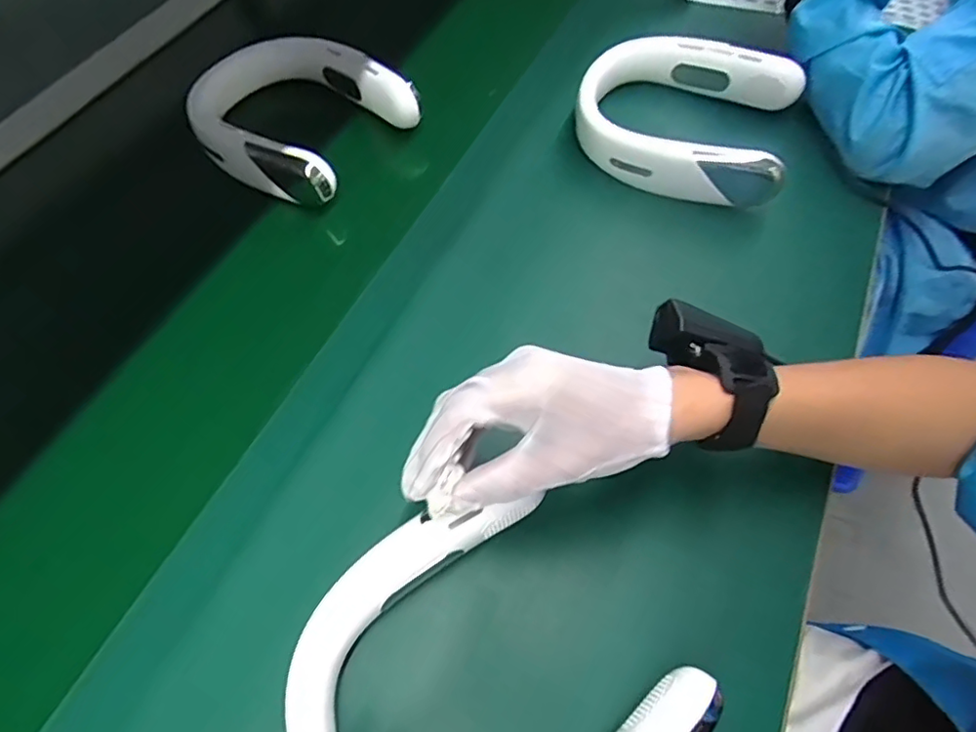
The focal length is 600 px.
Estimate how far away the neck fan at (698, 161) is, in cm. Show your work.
Endpoints: (577, 93), (802, 93)
Physical span: about 22.5 cm
Apparent span = 802 - 577 = 225 px
Depth = focal length * physical span / apparent span = 600 * 22.5 / 225 = 60.0 cm
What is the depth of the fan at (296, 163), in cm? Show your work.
Endpoints: (186, 114), (421, 114)
Physical span: about 23.4 cm
Apparent span = 421 - 186 = 235 px
Depth = focal length * physical span / apparent span = 600 * 23.4 / 235 = 59.7 cm
